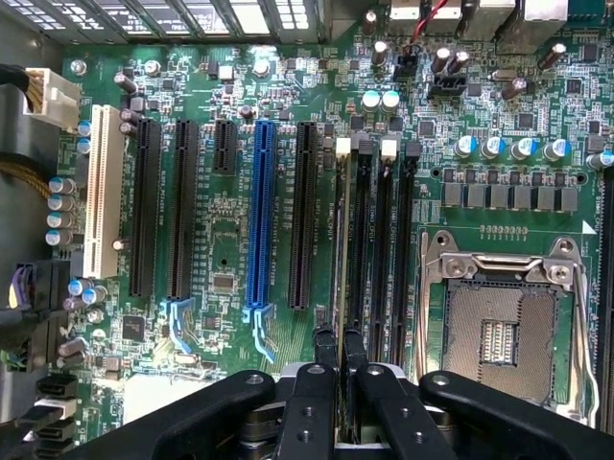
### Let me know the depth of point column 484, row 352.
1. 1.5 in 2. 0.7 in 3. 6.9 in 4. 3.2 in
3. 6.9 in

### Need depth of point column 140, row 385 from the camera.
1. 7.4 in 2. 4.2 in
1. 7.4 in

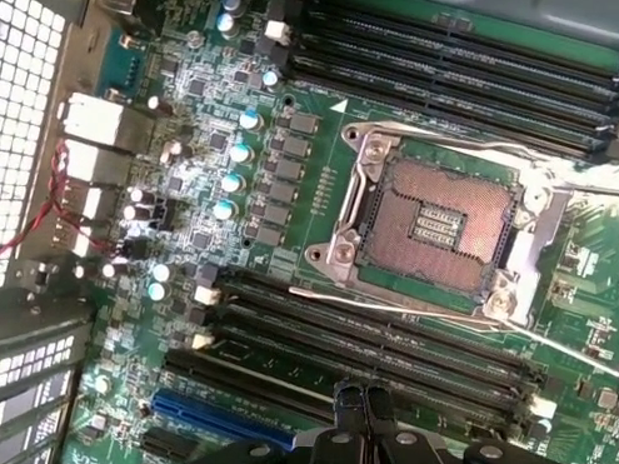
### Let me know the depth of point column 384, row 247.
1. 8.4 in 2. 16.0 in
1. 8.4 in

### Need depth of point column 95, row 307 from the camera.
1. 4.7 in 2. 2.3 in 3. 9.5 in
3. 9.5 in

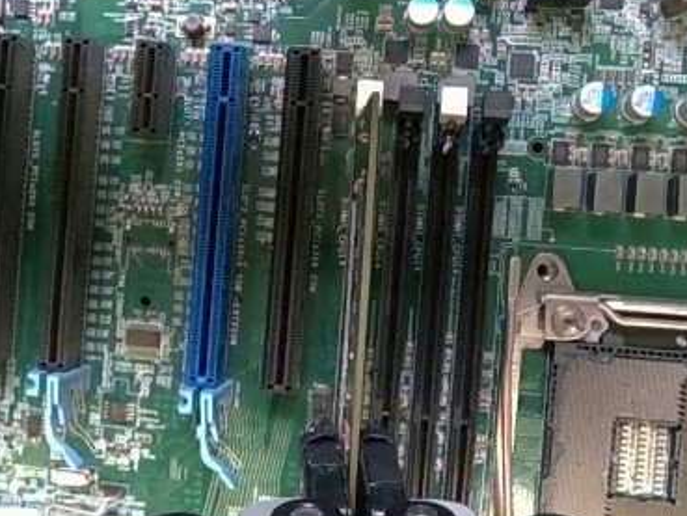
### Let me know the depth of point column 280, row 326.
1. 4.8 in 2. 11.8 in 3. 7.5 in
3. 7.5 in

### Need depth of point column 215, row 95 from the camera.
1. 3.3 in 2. 4.9 in 3. 7.4 in 4. 11.2 in
3. 7.4 in

